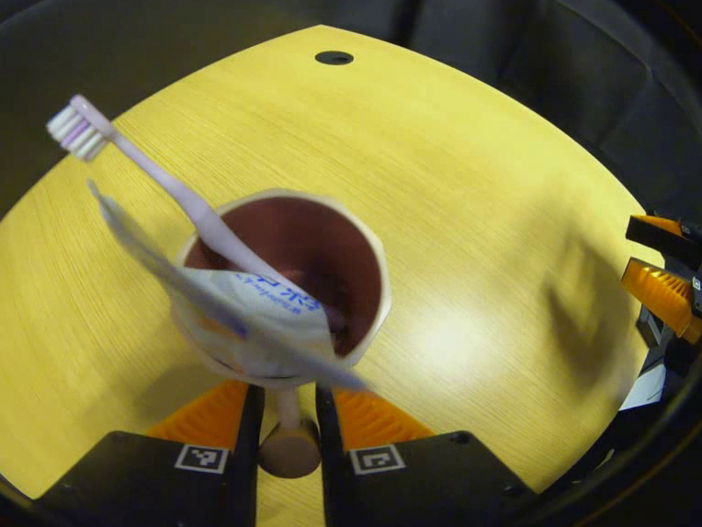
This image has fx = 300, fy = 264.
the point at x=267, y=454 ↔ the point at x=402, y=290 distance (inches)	6.1
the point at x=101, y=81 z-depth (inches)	6.5
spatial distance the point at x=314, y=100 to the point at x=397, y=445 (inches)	12.8
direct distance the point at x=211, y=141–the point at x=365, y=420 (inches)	10.8
